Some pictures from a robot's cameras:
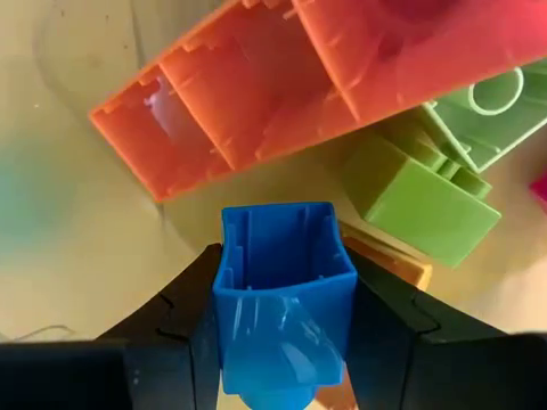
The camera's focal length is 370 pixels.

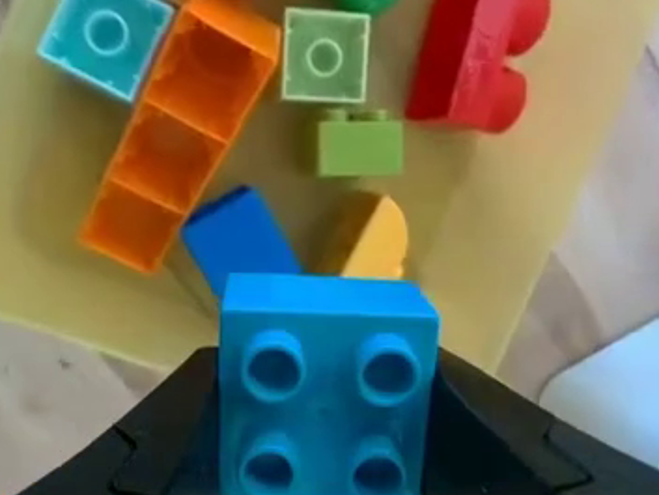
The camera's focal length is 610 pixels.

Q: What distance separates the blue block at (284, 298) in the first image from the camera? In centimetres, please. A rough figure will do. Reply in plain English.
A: Approximately 8 cm.
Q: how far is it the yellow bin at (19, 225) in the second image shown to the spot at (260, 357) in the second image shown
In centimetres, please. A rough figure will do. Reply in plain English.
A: Best guess: 18 cm.
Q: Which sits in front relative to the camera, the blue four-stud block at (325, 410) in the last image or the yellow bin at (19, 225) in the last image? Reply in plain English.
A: Pretty sure it's the blue four-stud block.
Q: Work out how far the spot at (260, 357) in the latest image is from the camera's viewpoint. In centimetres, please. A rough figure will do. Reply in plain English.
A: It's 9 cm away.
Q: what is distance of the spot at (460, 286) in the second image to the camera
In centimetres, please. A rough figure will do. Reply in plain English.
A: It's 28 cm away.
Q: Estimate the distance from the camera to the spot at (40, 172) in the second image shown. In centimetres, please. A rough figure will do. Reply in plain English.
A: Maybe 23 cm.
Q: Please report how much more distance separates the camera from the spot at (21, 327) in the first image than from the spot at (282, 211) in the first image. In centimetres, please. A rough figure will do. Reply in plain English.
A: The spot at (21, 327) in the first image is farther by 4 cm.
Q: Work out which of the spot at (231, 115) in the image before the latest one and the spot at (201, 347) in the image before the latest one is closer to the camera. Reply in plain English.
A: The spot at (201, 347) in the image before the latest one is nearer.
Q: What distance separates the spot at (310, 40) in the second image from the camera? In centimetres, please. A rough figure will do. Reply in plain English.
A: It's 23 cm away.
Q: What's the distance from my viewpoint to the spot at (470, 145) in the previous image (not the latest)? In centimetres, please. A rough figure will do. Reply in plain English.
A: The spot at (470, 145) in the previous image (not the latest) sits about 10 cm away.
